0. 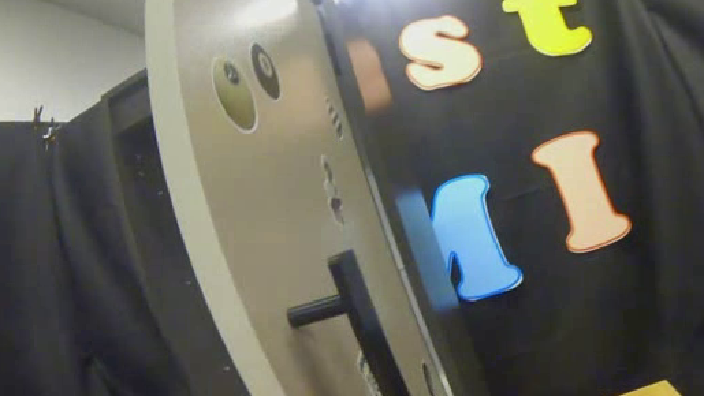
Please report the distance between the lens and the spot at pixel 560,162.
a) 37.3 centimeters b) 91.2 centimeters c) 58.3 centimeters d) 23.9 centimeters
b)
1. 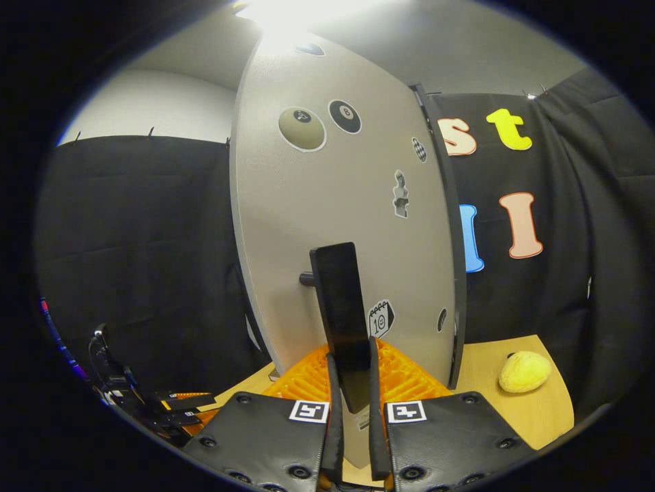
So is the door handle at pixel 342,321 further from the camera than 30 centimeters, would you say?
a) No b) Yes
a)
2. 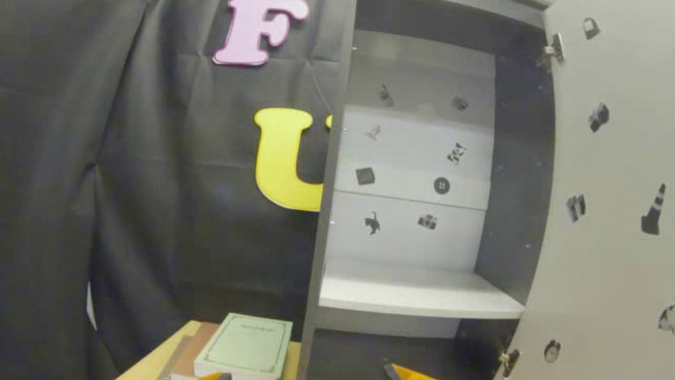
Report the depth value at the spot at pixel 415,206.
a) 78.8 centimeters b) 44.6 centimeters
a)
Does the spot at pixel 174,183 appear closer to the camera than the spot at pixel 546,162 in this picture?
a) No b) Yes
a)
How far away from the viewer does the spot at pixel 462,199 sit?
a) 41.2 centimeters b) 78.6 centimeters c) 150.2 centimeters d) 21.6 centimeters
b)
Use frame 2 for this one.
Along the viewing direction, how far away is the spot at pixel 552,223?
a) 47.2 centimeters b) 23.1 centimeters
a)
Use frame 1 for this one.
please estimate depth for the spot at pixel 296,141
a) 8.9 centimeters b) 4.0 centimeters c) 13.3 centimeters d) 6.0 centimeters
c)
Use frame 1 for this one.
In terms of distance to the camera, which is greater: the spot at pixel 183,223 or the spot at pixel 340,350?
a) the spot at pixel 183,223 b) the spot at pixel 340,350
a)
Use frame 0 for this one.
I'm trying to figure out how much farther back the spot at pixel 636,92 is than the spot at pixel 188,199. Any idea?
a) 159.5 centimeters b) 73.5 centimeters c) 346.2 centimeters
b)
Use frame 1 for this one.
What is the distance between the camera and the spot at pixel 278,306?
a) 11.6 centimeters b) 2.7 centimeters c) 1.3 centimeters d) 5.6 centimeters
a)
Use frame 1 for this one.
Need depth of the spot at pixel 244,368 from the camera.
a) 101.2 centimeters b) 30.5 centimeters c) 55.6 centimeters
a)
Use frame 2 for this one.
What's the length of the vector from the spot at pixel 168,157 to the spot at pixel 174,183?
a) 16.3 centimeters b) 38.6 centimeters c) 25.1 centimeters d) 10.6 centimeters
d)
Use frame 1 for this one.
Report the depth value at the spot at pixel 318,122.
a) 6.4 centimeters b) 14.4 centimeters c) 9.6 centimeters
b)
